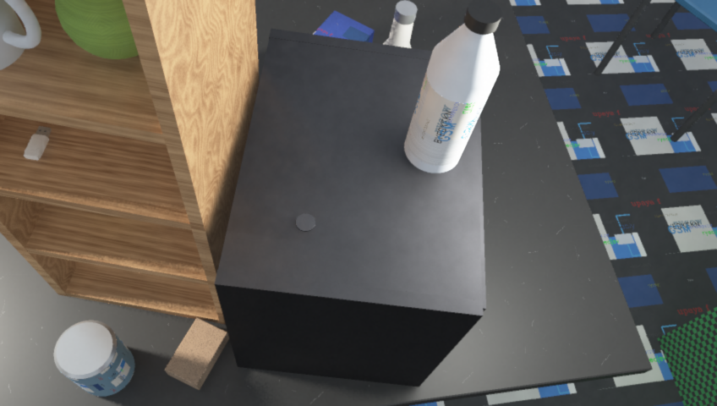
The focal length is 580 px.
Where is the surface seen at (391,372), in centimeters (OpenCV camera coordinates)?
(4.6, 23.2, 79.5)

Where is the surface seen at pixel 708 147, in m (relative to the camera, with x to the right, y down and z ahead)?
(1.301, -0.206, 2.167)

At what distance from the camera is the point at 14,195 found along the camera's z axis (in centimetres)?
59.6

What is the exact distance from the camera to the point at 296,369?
2.698 feet

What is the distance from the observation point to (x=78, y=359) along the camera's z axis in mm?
715

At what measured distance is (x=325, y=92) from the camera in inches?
27.46

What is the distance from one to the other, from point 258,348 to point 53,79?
41.1cm

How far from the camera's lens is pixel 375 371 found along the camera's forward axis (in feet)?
2.620

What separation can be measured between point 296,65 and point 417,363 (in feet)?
1.326

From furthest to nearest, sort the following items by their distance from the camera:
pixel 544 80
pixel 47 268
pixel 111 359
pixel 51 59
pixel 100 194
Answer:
pixel 544 80, pixel 47 268, pixel 111 359, pixel 100 194, pixel 51 59

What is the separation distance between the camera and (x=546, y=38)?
7.755 feet

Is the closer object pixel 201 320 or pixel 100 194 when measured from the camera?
pixel 100 194

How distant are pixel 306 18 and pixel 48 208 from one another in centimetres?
66.4

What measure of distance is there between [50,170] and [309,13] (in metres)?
0.736

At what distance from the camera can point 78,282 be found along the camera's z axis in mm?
861

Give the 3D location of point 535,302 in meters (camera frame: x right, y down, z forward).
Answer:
(0.286, 0.161, 0.941)

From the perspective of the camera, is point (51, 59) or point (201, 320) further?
point (201, 320)

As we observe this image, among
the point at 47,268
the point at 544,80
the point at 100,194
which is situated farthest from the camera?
the point at 544,80

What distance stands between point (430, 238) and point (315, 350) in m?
0.230

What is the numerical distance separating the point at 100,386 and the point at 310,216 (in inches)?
15.19

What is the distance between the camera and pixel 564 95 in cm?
221.9

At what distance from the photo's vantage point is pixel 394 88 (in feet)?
2.339
